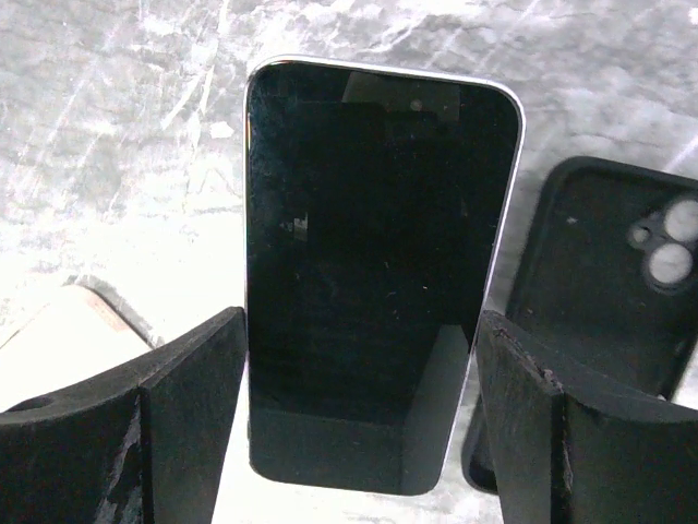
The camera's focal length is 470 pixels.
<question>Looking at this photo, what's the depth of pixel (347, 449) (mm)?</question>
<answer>167</answer>
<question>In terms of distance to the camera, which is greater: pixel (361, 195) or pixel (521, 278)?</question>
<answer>pixel (521, 278)</answer>
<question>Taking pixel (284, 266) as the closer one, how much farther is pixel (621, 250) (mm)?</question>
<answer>36</answer>
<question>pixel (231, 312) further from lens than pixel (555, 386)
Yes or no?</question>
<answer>yes</answer>
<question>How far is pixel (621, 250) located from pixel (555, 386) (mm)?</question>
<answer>124</answer>
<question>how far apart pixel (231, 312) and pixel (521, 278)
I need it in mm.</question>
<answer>115</answer>
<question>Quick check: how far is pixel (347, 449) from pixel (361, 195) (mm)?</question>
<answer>92</answer>
